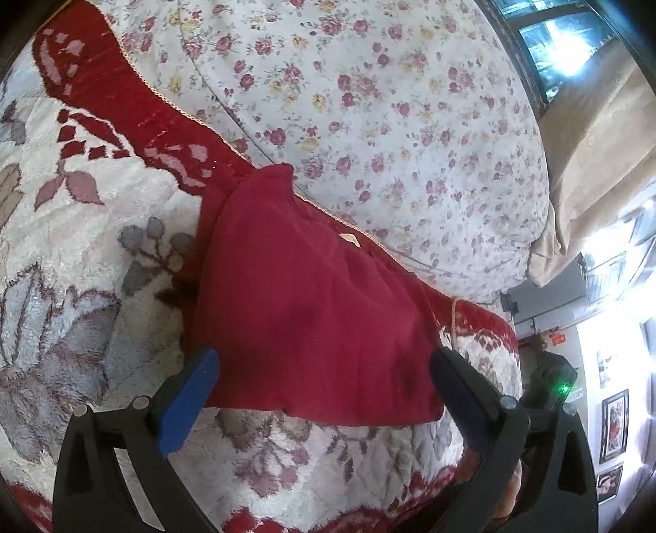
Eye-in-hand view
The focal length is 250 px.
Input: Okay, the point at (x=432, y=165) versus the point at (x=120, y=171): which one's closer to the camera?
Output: The point at (x=120, y=171)
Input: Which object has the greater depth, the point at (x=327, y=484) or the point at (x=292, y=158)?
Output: The point at (x=292, y=158)
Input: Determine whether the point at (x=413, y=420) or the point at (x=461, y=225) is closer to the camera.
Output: The point at (x=413, y=420)
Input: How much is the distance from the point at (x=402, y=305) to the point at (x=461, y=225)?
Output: 330 millimeters
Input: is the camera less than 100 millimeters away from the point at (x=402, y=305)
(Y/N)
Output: N
